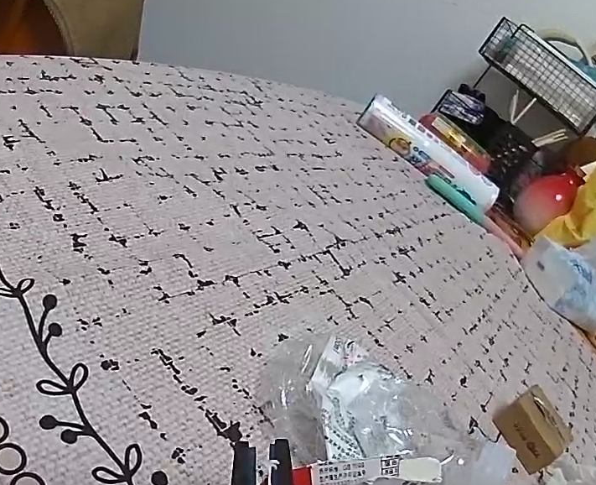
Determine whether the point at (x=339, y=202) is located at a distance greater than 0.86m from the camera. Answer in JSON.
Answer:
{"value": false}
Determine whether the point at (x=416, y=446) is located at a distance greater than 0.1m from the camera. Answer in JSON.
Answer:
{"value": true}
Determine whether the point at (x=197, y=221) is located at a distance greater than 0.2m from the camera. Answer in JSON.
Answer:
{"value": true}
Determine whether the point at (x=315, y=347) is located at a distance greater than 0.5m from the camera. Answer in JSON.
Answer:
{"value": false}
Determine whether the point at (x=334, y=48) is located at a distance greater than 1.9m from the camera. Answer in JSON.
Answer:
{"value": false}
